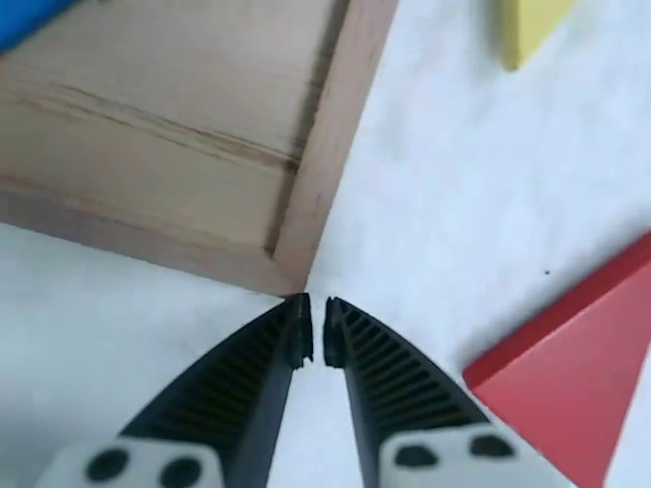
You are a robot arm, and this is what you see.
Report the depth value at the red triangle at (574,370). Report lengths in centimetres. 13.1
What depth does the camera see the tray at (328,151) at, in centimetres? 11.1
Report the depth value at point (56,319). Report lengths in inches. 5.4
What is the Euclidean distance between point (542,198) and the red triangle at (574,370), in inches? 2.0
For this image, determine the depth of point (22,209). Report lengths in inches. 4.8
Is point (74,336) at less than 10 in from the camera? Yes
